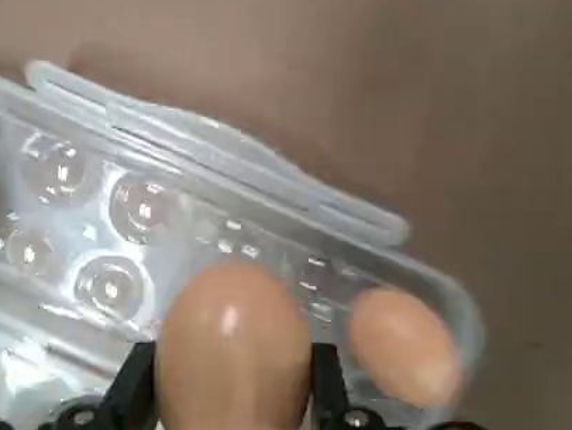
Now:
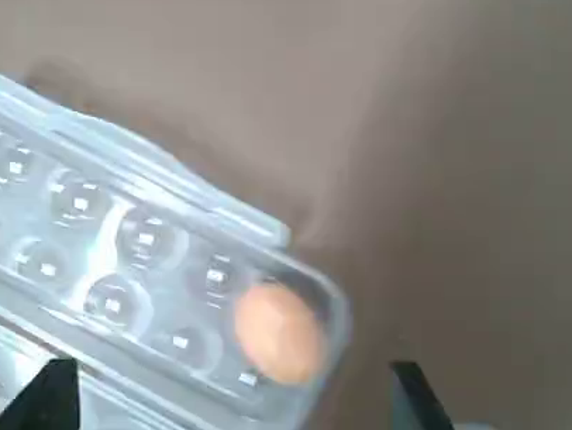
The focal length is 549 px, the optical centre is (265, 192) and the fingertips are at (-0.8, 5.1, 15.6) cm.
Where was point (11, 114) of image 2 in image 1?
[59, 110]
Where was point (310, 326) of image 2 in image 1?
[438, 335]
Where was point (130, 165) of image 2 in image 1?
[205, 161]
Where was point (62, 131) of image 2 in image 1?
[122, 126]
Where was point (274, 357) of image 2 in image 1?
[400, 373]
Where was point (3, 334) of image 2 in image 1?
[65, 371]
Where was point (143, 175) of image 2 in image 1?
[220, 172]
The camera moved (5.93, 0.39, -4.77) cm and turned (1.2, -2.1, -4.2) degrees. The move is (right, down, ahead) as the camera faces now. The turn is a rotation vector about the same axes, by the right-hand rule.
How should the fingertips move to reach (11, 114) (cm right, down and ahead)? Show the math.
Same point in image 1: (59, 110)
Lens distortion: small
Corrected for the turn = (59, 110) rotated by (-1.2, 2.1, 4.2) degrees = (88, 109)
Shift in x = 88 − 11 = 77 px
Pixels from centre = 88 − 265 = -177 px
Depth = (focal length × move right − pixels from centre × move ahead) / shift = (549 × 5.93 − (-177) × (-4.77)) / 77 = (3255.57 − 844.29) / 77 = 2411.28 / 77 = 31.3 cm
Right of the camera = (x − centre x) × depth / focal length = (11 − 265) × 31.3 / 549 = -14.5 cm
Down from the camera = (y − centre y) × depth / focal length = (114 − 192) × 31.3 / 549 = -4.4 cm
From the fingertips = (right, down, depth) − fingertips = (-14.5, -4.4, 31.3) − (-0.8, 5.1, 15.6) = (-13.7, -9.5, 15.7) cm
If I closed now, would that point be between the fingertips? no
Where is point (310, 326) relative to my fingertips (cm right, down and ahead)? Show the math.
Same point in image 1: (438, 335)
Lens distortion: small
Corrected for the turn = (438, 335) rotated by (-1.2, 2.1, 4.2) degrees = (450, 362)
Shift in x = 450 − 310 = 140 px
Pixels from centre = 450 − 265 = 185 px
Depth = (focal length × move right − pixels from centre × move ahead) / shift = (549 × 5.93 − 185 × (-4.77)) / 140 = (3255.57 − (-882.45)) / 140 = 4138.02 / 140 = 29.6 cm
Right of the camera = (x − centre x) × depth / focal length = (310 − 265) × 29.6 / 549 = 2.4 cm
Down from the camera = (y − centre y) × depth / focal length = (326 − 192) × 29.6 / 549 = 7.2 cm
From the fingertips = (right, down, depth) − fingertips = (2.4, 7.2, 29.6) − (-0.8, 5.1, 15.6) = (3.2, 2.1, 14.0) cm
If I closed now, would that point be between the fingertips? no
